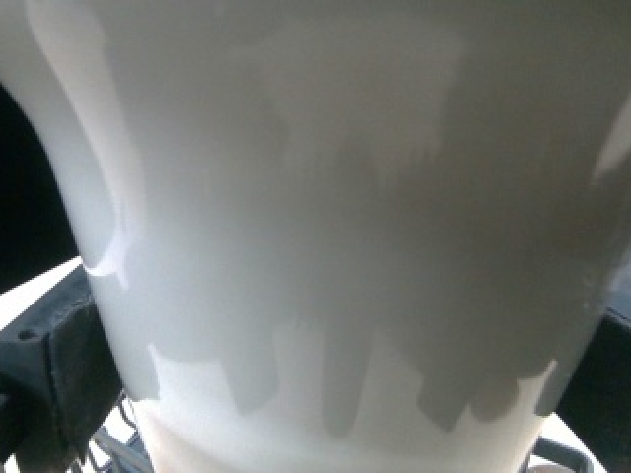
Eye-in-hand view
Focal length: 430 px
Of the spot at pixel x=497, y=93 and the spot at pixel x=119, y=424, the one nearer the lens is the spot at pixel x=497, y=93.
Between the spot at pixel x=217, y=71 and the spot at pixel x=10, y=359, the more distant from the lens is the spot at pixel x=10, y=359.
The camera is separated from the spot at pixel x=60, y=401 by 6.4 cm.
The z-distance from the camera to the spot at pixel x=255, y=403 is 5.9 cm.
